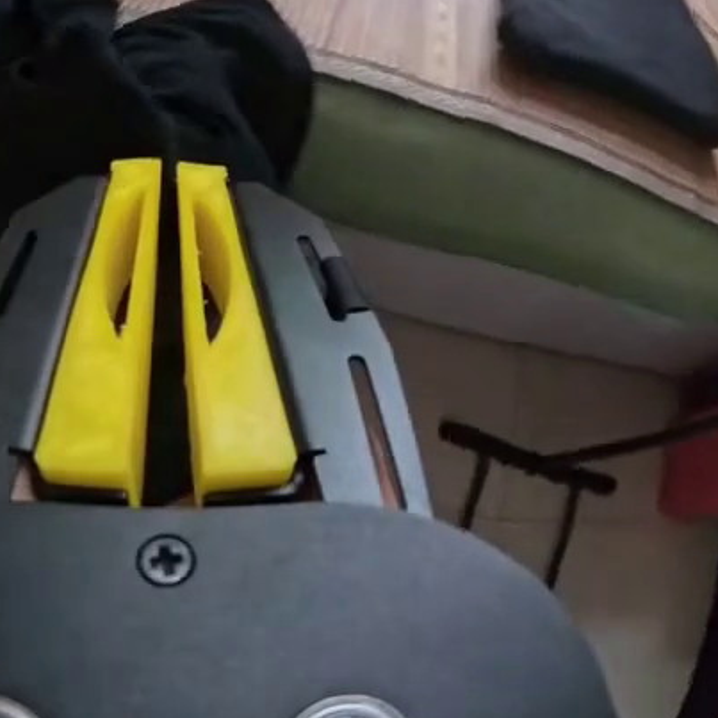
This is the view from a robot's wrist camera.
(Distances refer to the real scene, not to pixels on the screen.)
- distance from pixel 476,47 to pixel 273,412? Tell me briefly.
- About 60.6 cm.
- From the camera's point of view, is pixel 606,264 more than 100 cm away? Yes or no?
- No
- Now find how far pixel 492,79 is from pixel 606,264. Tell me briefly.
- The distance is about 26.4 cm.
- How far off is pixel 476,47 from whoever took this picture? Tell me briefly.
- Somewhere near 52.9 cm.
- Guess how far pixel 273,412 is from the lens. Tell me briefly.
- It's roughly 7.5 cm from the lens.
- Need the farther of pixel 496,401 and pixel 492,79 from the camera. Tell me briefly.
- My answer is pixel 496,401.
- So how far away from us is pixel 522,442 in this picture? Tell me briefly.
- 107.5 cm or so.
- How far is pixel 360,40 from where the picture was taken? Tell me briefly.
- The camera is 48.5 cm from pixel 360,40.
